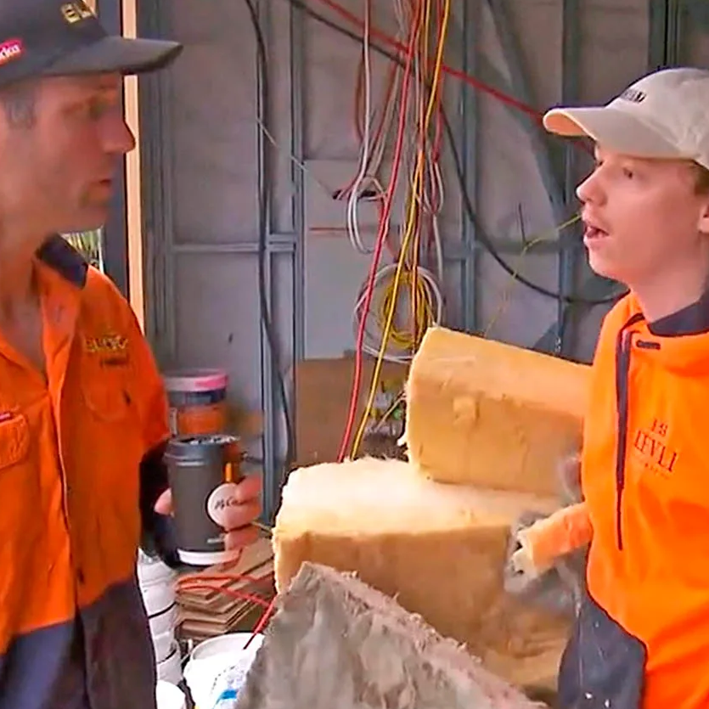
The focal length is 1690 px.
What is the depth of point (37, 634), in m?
1.589
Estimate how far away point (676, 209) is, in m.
1.732
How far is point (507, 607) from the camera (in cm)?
214.1
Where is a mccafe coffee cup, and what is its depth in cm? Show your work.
Pixel: (203, 494)
Opposite edges: (202, 565), (204, 436)
Apparent size = √((204 - 202)² + (565 - 436)²) = 129 px
Physical size ≈ 12.9 cm
Distance = focal length × physical size / apparent size = 1690 × 12.9 / 129 = 169.0 cm
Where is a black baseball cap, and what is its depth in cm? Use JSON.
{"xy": [3, 37], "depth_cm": 156.5}
